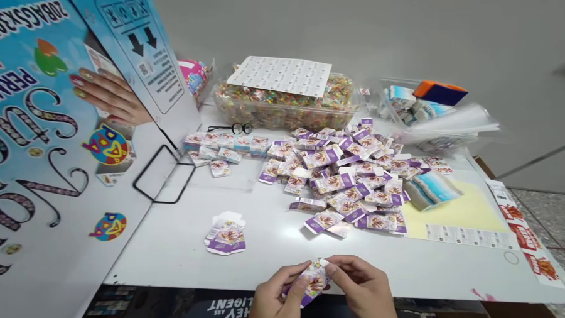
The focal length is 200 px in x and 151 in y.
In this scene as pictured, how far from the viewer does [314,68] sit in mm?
668

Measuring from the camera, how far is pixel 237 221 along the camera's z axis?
399 millimetres

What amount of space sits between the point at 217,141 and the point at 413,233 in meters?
0.555

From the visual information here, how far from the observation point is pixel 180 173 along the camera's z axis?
499 mm

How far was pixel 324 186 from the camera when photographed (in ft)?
1.391

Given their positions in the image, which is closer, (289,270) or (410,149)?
(289,270)

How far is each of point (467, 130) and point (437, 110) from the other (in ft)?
0.624

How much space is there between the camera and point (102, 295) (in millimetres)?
664

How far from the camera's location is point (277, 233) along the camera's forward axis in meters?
0.385

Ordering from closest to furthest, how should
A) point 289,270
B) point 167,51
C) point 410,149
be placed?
1. point 289,270
2. point 167,51
3. point 410,149

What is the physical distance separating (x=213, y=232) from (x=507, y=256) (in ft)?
2.136

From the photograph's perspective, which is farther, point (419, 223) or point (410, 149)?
point (410, 149)

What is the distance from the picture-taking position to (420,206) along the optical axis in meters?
0.446

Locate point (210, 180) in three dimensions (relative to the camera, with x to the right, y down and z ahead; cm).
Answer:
(-17.4, 7.2, 48.8)

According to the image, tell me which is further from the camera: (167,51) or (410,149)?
(410,149)

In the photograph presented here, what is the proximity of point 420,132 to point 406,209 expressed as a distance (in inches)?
11.25

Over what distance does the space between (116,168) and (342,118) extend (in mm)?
562

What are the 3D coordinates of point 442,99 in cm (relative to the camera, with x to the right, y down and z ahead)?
(53.8, -26.0, 69.3)

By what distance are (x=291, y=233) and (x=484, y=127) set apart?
597 millimetres

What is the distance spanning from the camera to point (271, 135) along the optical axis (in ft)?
2.113

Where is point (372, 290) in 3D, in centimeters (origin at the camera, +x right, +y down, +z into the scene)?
(11.5, 22.3, 21.2)

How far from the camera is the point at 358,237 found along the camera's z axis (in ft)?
1.258

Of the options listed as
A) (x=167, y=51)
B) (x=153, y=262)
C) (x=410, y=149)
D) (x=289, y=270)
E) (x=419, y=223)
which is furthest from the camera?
(x=410, y=149)
